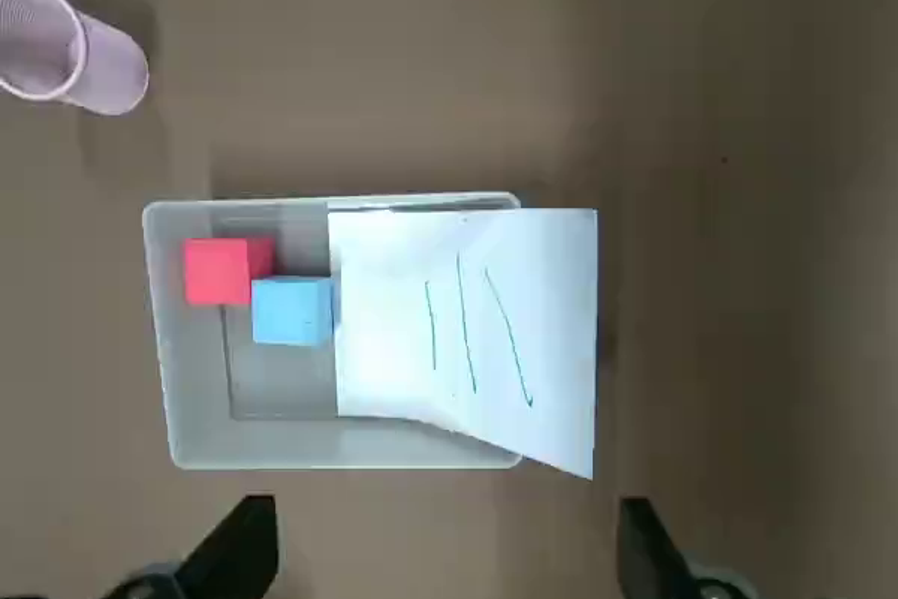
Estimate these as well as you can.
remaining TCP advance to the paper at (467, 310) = 16 inches.
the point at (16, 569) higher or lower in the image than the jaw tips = Lower.
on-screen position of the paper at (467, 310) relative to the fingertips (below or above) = Above.
